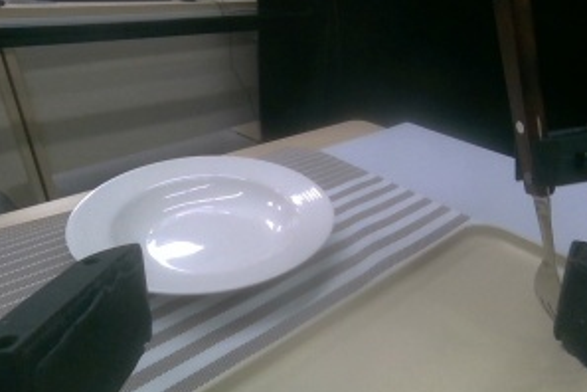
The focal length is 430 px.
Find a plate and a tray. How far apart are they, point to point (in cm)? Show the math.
Plate: at (228, 216), depth ≈ 40.4 cm
Tray: at (429, 379), depth ≈ 26.4 cm
Gap across the image ≈ 18.3 cm
Depth gap = 40.4 - 26.4 = 14.0 cm
Distance = sqrt(gap across the image^2 + depth gap^2) = sqrt(18.3^2 + 14.0^2) = 23.0 cm
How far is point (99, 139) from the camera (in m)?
1.447
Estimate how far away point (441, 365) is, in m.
0.273
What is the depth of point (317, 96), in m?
1.532
